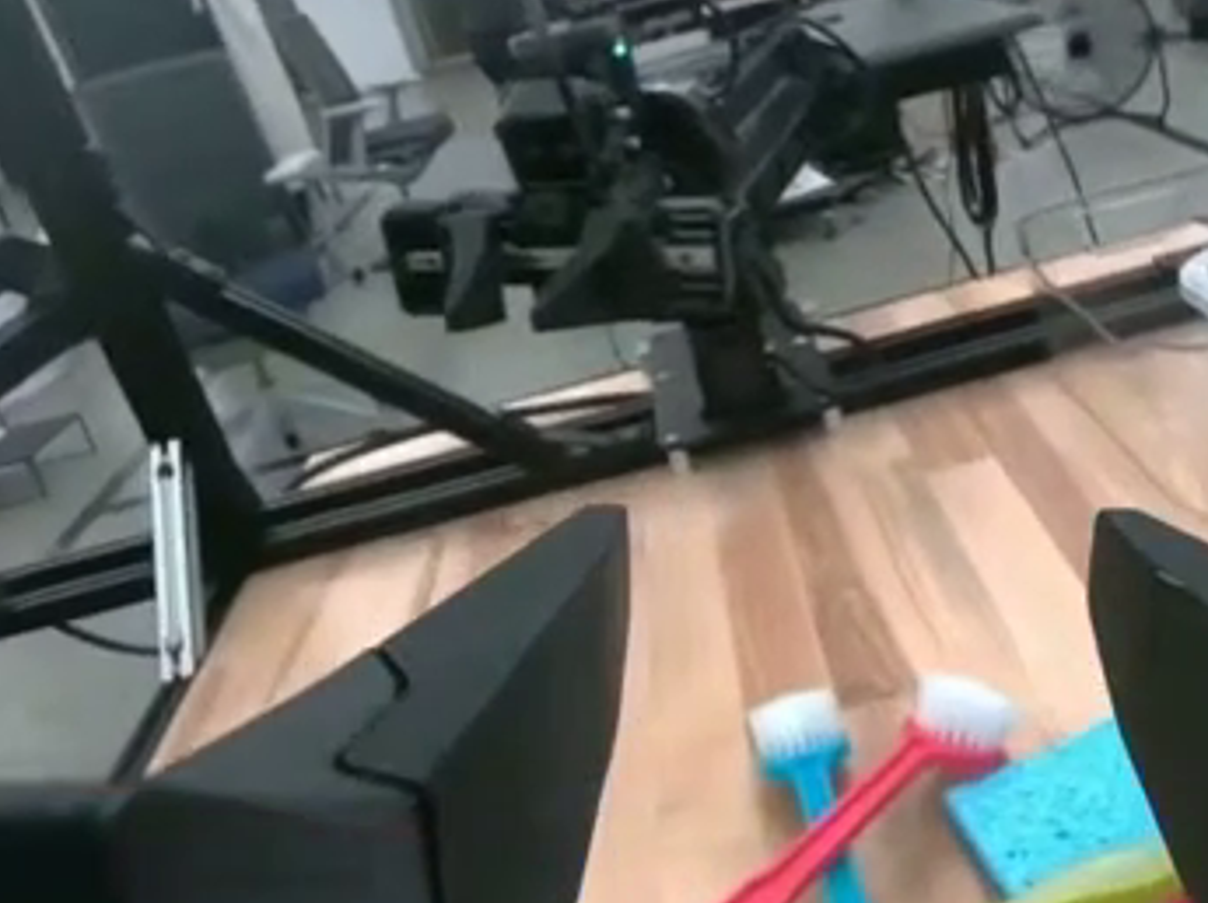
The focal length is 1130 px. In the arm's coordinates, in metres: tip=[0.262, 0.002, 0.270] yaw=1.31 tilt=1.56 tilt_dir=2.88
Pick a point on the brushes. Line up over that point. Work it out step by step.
Brushes: at (807, 768)
Where the gripper would land: below the image
Offset right in the image ≈ -0.049 m
Offset up in the image ≈ 0.277 m
Image right, in the arm's axes = (cos(yaw), sin(yaw)) = (cos(1.31), sin(1.31)) = (0.258, 0.966)
Image up, in the arm's axes = (-sin(yaw), cos(yaw)) = (-0.966, 0.258)
Move = offset right × image right + offset up × image up = -0.049 × (0.258, 0.966) + 0.277 × (-0.966, 0.258) = (-0.280, 0.024) m
Goal = tip + move = (0.262, 0.002) + (-0.280, 0.024) = (-0.018, 0.026) m
Distance to move = √((-0.280)² + 0.024²) = 0.281 m
Lined up before the move (within 0.02 m)? 0.281 ≥ 0.02, so no
